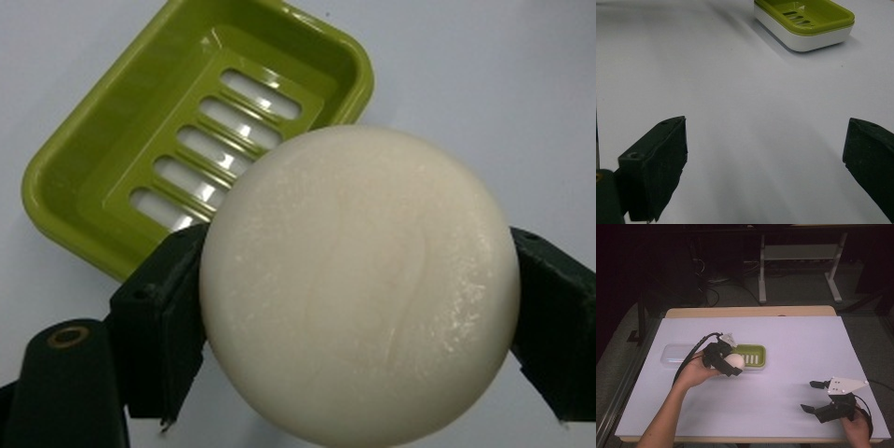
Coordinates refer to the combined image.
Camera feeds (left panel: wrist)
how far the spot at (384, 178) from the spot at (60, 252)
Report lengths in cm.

Approximately 15.7 centimetres.

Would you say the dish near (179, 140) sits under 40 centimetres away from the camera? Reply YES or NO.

YES

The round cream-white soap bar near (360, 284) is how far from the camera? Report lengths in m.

It's roughly 0.073 metres from the lens.

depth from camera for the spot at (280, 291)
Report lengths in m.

Maybe 0.074 metres.

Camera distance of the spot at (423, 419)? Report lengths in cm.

Estimated at 6.9 centimetres.

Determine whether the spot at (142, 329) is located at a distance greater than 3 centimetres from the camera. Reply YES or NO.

YES

